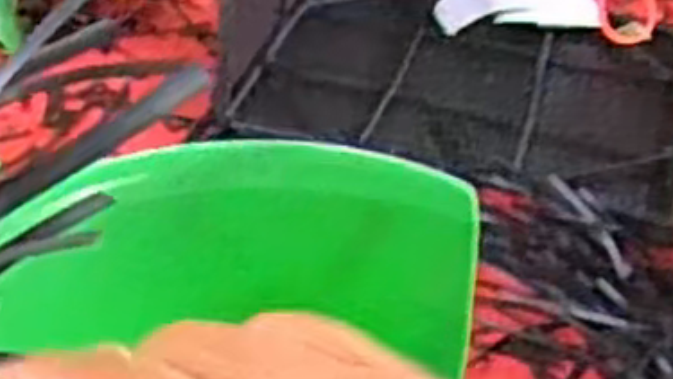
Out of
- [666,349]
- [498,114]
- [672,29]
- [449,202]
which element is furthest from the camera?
[672,29]

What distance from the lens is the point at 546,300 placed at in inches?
57.25

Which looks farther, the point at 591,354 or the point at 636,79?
the point at 636,79

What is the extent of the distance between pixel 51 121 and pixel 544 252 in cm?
63.4

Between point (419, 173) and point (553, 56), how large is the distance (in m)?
1.277

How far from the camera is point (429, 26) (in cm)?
201.6

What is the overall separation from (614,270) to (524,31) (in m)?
0.633

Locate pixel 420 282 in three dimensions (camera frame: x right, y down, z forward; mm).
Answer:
(49, 55, 784)

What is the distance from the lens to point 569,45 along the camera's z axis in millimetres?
2021

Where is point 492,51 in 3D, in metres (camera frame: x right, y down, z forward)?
(0.232, -0.206, 1.977)

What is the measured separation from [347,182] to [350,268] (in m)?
0.055

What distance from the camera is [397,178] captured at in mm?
760

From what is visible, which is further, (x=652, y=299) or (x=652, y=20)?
(x=652, y=20)

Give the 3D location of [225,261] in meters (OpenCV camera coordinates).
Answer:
(-0.065, 0.042, 0.779)

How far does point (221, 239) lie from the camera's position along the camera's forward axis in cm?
77.3

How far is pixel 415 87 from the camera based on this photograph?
1885 mm

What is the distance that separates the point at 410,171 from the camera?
29.85 inches

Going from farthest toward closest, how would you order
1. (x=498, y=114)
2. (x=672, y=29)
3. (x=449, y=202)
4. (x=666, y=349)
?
(x=672, y=29)
(x=498, y=114)
(x=666, y=349)
(x=449, y=202)

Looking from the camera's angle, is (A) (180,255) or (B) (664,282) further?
(B) (664,282)

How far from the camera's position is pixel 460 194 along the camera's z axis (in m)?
0.762

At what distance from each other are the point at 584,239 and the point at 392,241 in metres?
0.826

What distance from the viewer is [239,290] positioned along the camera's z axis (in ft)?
2.587

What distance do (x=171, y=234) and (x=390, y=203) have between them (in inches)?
5.04
